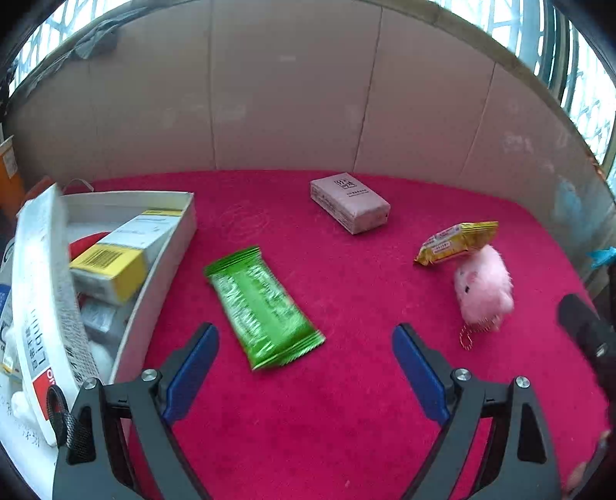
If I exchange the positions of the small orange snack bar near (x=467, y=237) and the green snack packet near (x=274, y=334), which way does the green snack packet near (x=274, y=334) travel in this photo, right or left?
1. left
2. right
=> 2.
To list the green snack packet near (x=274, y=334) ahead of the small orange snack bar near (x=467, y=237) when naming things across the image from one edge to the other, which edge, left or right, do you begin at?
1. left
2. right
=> 1.
